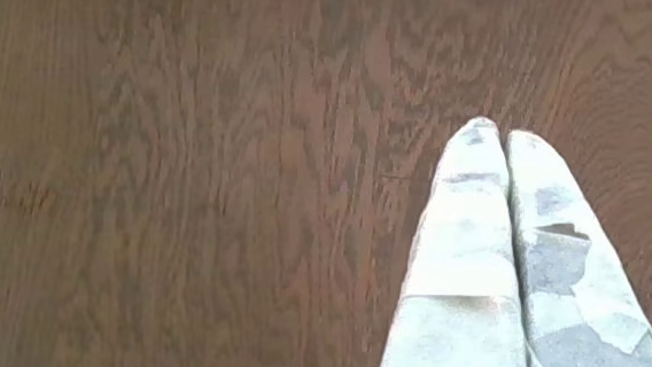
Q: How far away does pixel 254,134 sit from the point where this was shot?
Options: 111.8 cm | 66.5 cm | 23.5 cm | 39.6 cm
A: 66.5 cm
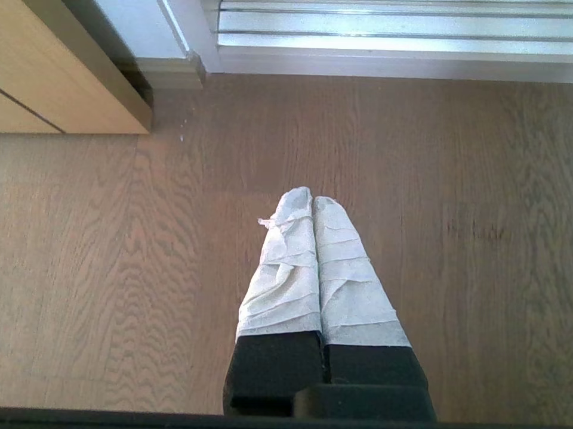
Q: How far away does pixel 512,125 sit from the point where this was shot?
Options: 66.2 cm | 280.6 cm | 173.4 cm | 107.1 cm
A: 66.2 cm
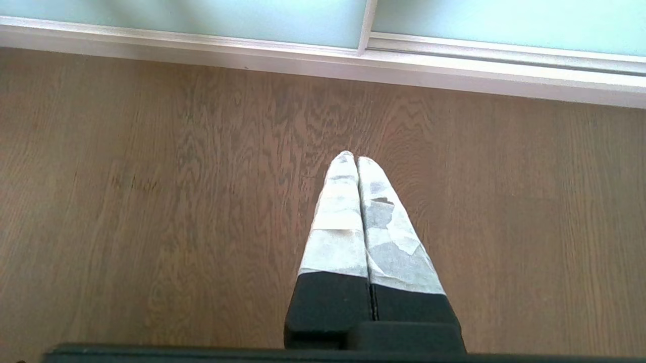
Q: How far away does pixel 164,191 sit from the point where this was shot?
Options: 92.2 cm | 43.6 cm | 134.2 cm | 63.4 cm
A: 63.4 cm
